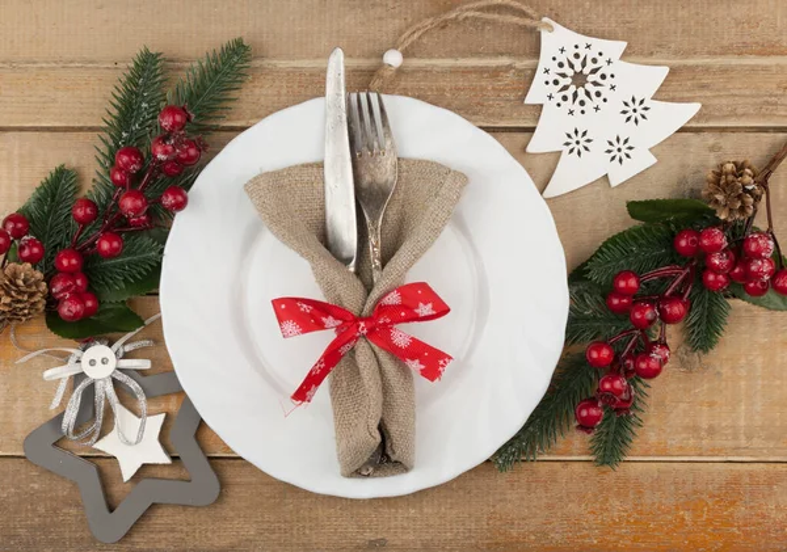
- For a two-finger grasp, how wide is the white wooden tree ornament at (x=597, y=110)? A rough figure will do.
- Probably around 10 centimetres.
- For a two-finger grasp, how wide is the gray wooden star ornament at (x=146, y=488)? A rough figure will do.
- Probably around 11 centimetres.
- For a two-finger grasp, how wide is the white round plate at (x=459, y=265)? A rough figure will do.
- Probably around 25 centimetres.
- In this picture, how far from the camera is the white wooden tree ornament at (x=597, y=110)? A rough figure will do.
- It's 67 centimetres away.
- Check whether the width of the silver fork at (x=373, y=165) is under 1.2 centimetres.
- no
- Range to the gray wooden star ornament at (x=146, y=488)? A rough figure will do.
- Around 67 centimetres.
